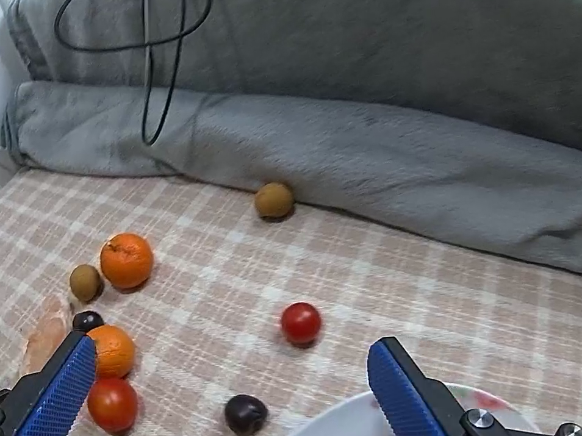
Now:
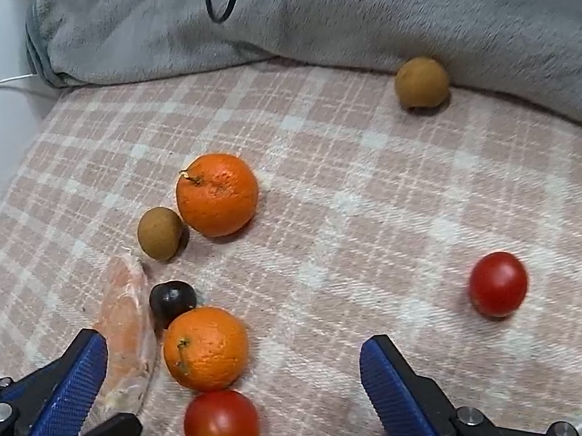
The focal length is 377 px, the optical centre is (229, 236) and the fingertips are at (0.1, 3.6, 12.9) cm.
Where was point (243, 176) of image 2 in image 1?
[145, 250]
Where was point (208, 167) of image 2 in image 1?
[123, 241]
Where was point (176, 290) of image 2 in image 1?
[91, 316]
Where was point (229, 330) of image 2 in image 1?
[124, 339]
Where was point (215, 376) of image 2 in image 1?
[112, 365]
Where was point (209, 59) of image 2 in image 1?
[136, 168]
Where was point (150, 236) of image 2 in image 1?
[78, 281]
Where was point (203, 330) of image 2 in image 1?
[107, 336]
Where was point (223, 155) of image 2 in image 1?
[134, 235]
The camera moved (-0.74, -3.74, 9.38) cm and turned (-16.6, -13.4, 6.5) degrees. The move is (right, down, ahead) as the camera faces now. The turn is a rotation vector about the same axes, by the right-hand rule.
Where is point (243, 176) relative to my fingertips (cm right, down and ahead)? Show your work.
In image 1: (145, 250)
Lens distortion: small
Corrected for the turn = (145, 250) rotated by (16.6, 13.4, -6.5) degrees = (230, 144)
Parallax in y = 144 - 176 = -32 px
Pixels from centre = 144 - 236 = -92 px
Depth = (focal length · move down - pixels from centre · move ahead) / parallax = (377 · (-3.74) - (-92) · 9.38) / (-32) = (-1409.98 - (-862.96)) / (-32) = -547.02 / (-32) = 17.1 cm
Right of the camera = (x - centre x) · depth / focal length = (243 - 229) · 17.1 / 377 = 0.6 cm
Down from the camera = (y - centre y) · depth / focal length = (176 - 236) · 17.1 / 377 = -2.7 cm
Offset = (right, down, depth) - fingertips = (0.6, -2.7, 17.1) - (0.1, 3.6, 12.9) = (0.5, -6.3, 4.2) cm
Between the fingers? no
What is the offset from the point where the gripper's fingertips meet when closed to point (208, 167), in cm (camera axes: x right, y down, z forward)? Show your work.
In image 1: (123, 241)
Lens distortion: small
Corrected for the turn = (123, 241) rotated by (16.6, 13.4, -6.5) degrees = (207, 138)
Parallax in y = 138 - 167 = -29 px
Pixels from centre = 138 - 236 = -98 px
Depth = (focal length · move down - pixels from centre · move ahead) / parallax = (377 · (-3.74) - (-98) · 9.38) / (-29) = (-1409.98 - (-919.24)) / (-29) = -490.74 / (-29) = 16.9 cm
Right of the camera = (x - centre x) · depth / focal length = (208 - 229) · 16.9 / 377 = -0.9 cm
Down from the camera = (y - centre y) · depth / focal length = (167 - 236) · 16.9 / 377 = -3.1 cm
Offset = (right, down, depth) - fingertips = (-0.9, -3.1, 16.9) - (0.1, 3.6, 12.9) = (-1.0, -6.7, 4.0) cm
Between the fingers? no
